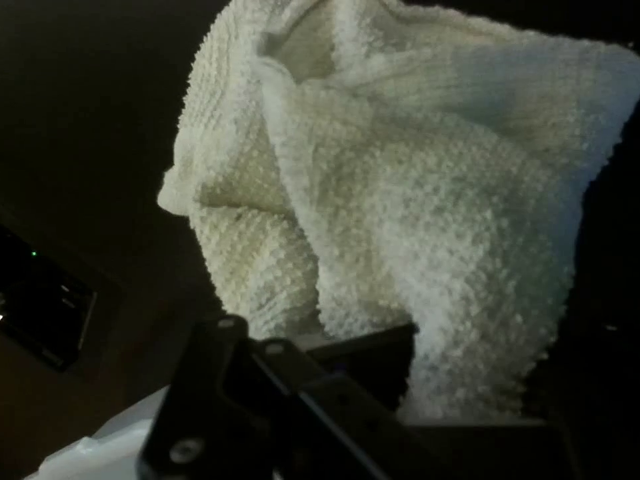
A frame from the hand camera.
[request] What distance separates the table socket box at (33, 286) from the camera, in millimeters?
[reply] Roughly 408 mm.
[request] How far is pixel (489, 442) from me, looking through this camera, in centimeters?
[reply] Roughly 8.8 cm.
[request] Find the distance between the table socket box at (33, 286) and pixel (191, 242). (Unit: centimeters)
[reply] Roughly 19.1 cm.
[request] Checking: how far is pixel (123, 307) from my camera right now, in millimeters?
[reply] Roughly 375 mm.
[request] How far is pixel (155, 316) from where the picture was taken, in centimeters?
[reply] Roughly 36.5 cm.
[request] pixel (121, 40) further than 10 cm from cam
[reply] Yes.
